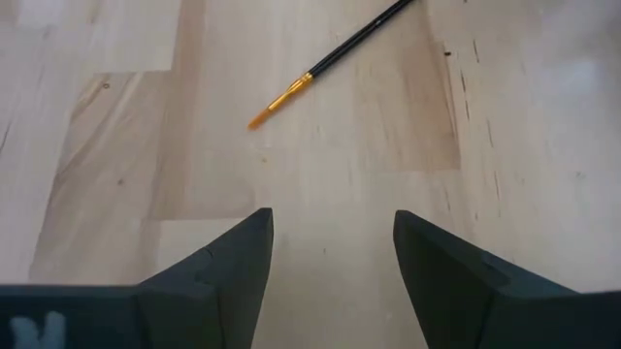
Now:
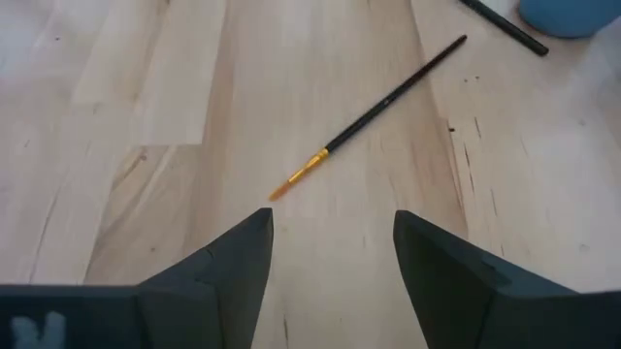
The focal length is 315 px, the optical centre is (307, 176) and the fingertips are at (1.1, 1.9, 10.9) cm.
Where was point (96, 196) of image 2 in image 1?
[54, 129]
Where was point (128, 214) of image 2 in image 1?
[91, 147]
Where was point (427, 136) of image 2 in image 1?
[421, 61]
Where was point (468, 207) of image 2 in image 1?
[461, 136]
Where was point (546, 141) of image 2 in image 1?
[548, 66]
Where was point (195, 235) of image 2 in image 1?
[167, 166]
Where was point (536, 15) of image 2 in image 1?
out of view
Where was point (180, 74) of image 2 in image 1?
out of view
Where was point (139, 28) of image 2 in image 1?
out of view
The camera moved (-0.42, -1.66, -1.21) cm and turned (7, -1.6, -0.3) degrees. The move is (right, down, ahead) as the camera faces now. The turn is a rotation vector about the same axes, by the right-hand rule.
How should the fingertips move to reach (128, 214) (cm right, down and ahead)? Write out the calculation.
Match in image 1: (91, 147)
Lens distortion: small, but the point shifts too little to triangulate reliably
Depth ≈ 16.3 cm
Right of the camera = (x - centre x) * depth / focal length = (128 - 307) * 16.3 / 315 = -9.3 cm
Down from the camera = (y - centre y) * depth / focal length = (214 - 176) * 16.3 / 315 = 2.0 cm
From the fingertips = (right, down, depth) - fingertips = (-9.3, 2.0, 16.3) - (1.1, 1.9, 10.9) = (-10.4, 0.1, 5.4) cm
Is that point where the fingertips would close? no
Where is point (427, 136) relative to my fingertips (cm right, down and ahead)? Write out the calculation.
Match in image 1: (421, 61)
Lens distortion: small
Corrected for the turn = (421, 61) rotated by (-7, 1.6, 0.3) degrees = (427, 103)
Shift in y = 103 - 136 = -33 px
Pixels from centre = 103 - 176 = -73 px
Depth = (focal length * move down - pixels from centre * move ahead) / shift = (315 * (-1.66) - (-73) * (-1.21)) / (-33) = (-522.9 - 88.33) / (-33) = -611.23 / (-33) = 18.5 cm
Right of the camera = (x - centre x) * depth / focal length = (427 - 307) * 18.5 / 315 = 7.0 cm
Down from the camera = (y - centre y) * depth / focal length = (136 - 176) * 18.5 / 315 = -2.3 cm
From the fingertips = (right, down, depth) - fingertips = (7.0, -2.3, 18.5) - (1.1, 1.9, 10.9) = (5.9, -4.2, 7.6) cm
Is that point where the fingertips would close? no
